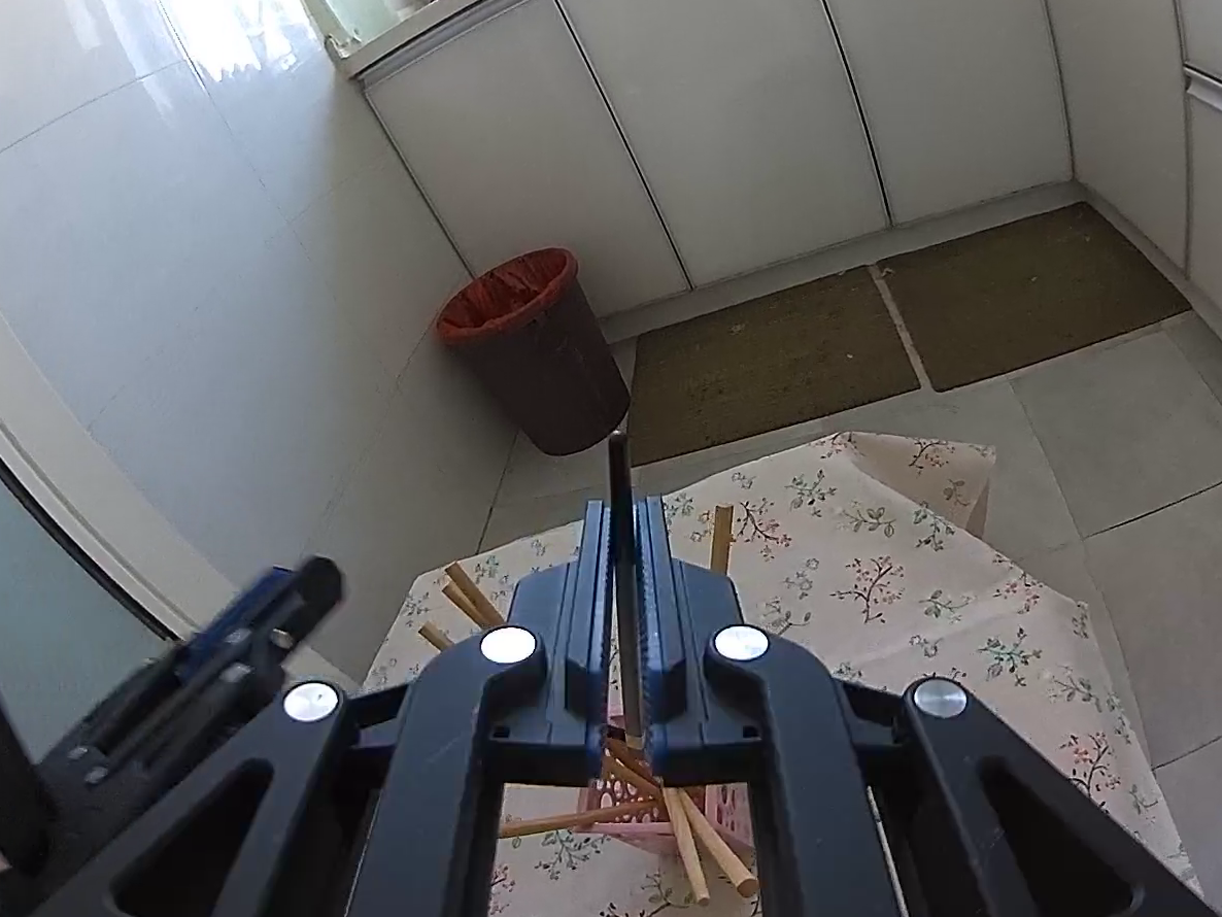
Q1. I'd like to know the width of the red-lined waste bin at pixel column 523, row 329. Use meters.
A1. Approximately 0.215 meters

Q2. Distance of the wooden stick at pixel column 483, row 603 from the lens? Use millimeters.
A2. Approximately 308 millimeters

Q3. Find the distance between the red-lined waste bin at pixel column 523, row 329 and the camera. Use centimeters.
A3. Approximately 95.9 centimeters

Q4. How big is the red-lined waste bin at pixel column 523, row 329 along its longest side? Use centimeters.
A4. Approximately 36.6 centimeters

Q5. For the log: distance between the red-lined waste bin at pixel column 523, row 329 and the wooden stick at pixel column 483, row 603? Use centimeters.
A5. Approximately 68.1 centimeters

